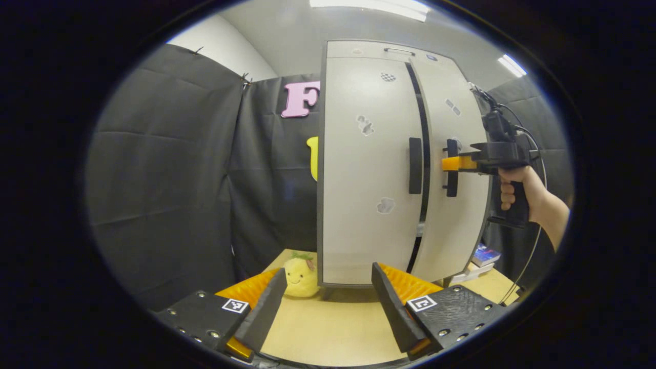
Q: I'd like to know the distance between point (315, 170) and point (301, 106). I need it in inches.
A: 19.0 inches
Q: Find the depth of point (369, 211). I need it in inches.
A: 15.7 inches
Q: What's the spatial distance between point (220, 216) and point (395, 119) in inches?
A: 36.7 inches
Q: What's the distance to point (395, 119) from the camera position in inches?
A: 14.3 inches
